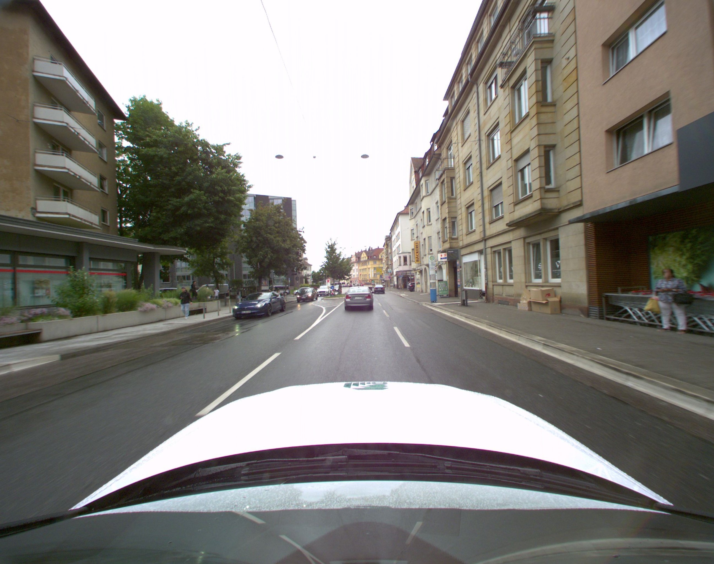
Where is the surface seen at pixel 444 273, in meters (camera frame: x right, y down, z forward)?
(7.98, -0.69, 25.80)

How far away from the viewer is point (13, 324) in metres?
9.17

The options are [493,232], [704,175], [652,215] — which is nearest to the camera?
[704,175]

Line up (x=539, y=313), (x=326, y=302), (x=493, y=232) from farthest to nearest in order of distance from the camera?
(x=326, y=302), (x=493, y=232), (x=539, y=313)

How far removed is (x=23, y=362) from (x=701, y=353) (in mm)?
14414

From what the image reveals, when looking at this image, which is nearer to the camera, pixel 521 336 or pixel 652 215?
pixel 521 336

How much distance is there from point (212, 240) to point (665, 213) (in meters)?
31.1

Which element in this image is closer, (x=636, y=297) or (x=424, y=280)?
(x=636, y=297)

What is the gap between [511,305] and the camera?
14.0 m

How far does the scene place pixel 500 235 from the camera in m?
14.8

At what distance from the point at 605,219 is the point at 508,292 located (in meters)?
6.43

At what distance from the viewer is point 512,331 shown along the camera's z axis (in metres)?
7.62

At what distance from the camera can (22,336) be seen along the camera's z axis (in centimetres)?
931

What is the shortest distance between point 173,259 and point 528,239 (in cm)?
3307

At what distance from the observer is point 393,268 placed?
241 feet

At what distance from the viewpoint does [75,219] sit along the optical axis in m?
16.6

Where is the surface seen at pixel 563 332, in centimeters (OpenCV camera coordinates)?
(536, 137, 711)

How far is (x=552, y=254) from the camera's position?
11.4 meters

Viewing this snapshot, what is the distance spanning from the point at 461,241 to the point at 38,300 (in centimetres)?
2530

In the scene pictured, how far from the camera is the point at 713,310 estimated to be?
600 centimetres

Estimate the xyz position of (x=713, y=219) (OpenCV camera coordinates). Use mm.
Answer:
(8590, -1466, 6530)

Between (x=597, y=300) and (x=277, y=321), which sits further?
(x=277, y=321)

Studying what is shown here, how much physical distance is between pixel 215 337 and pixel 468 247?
17.1 m
